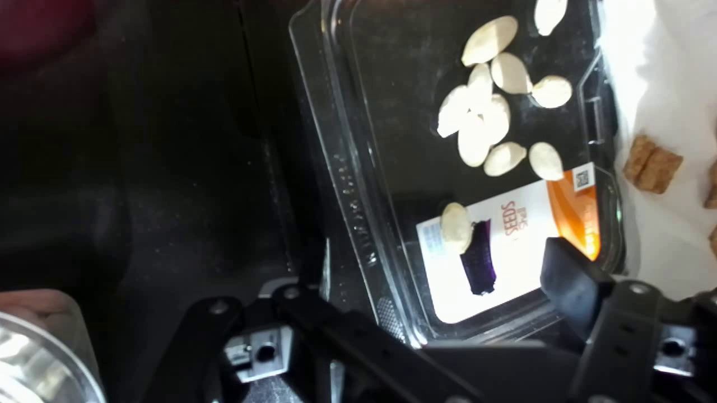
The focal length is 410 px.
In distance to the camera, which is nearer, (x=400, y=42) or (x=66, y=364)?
(x=66, y=364)

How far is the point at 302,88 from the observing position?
0.499 ft

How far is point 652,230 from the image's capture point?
20.8 cm

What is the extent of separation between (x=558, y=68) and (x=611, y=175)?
61 mm

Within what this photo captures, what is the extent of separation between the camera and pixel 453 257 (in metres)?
0.185

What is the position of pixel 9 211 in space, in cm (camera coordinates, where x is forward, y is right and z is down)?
(13.4, -11.4, 0.2)

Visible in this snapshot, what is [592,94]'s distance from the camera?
0.186 metres

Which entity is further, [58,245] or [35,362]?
[58,245]

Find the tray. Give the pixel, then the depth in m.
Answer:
(358, 167), 0.165 m

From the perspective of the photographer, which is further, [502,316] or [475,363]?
[502,316]

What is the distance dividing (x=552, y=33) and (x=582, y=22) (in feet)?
0.050

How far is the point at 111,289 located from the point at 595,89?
21.6cm

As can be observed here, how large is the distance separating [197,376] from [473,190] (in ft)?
0.441

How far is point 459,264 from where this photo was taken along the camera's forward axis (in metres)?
0.187

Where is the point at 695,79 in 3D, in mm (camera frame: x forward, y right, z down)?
(192, 156, -58)

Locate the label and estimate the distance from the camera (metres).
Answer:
(515, 245), 0.193 metres

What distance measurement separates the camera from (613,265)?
21.1cm

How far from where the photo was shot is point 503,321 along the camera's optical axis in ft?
0.661

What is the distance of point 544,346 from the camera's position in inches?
3.84
